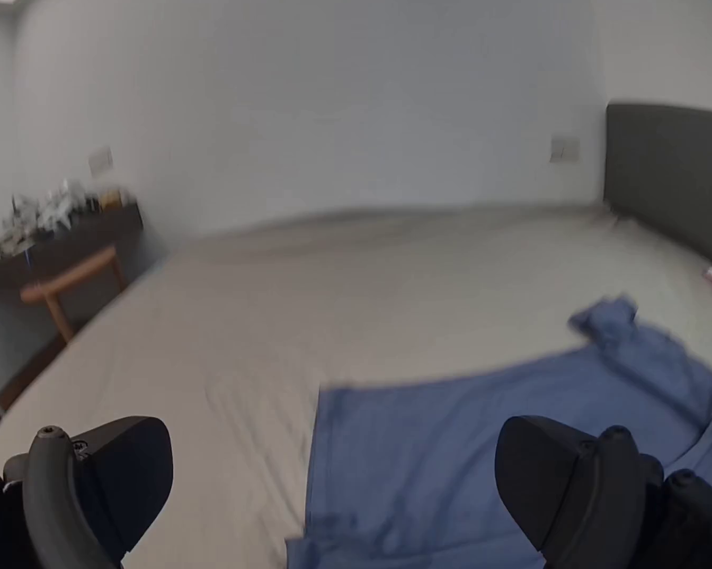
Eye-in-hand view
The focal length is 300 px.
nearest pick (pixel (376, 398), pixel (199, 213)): pixel (376, 398)
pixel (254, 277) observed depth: 80.4 cm
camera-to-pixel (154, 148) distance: 104.8 cm
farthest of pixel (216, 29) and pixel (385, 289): pixel (216, 29)
